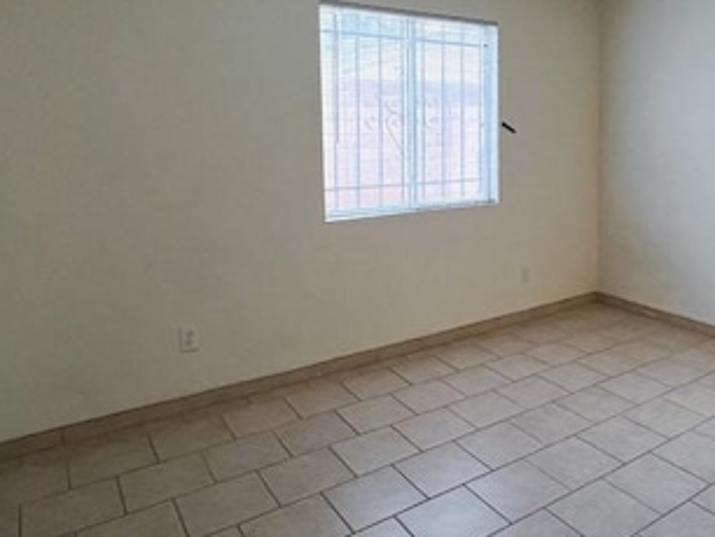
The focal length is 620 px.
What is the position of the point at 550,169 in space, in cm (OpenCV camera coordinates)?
(139, -71, 424)

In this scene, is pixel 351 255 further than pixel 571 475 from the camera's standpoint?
Yes

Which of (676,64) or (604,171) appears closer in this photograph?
(676,64)

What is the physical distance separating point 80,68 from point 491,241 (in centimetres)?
249

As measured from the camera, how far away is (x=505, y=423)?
9.80 ft

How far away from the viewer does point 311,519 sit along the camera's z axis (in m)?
2.47

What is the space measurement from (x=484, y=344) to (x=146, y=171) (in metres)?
2.20

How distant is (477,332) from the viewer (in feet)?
13.8

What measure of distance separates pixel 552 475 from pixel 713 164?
2.30 metres

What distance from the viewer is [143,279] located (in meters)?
3.24

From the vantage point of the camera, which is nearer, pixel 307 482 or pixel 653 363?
pixel 307 482

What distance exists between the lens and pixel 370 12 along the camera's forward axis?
11.4 ft

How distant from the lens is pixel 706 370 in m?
3.31

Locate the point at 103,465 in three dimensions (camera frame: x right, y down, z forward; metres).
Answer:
(-0.97, 0.77, 3.01)

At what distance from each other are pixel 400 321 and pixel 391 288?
0.22m

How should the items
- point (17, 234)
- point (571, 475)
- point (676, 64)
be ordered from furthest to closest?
1. point (676, 64)
2. point (17, 234)
3. point (571, 475)

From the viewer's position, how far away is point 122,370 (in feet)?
10.7

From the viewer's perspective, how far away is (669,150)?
12.5 ft

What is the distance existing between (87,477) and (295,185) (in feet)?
5.00

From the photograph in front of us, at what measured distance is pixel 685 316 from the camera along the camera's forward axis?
3.93m

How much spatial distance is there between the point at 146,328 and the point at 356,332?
1.09 metres

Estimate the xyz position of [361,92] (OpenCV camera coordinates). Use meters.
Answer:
(0.04, -1.02, 3.57)

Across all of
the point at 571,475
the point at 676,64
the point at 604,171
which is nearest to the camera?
the point at 571,475
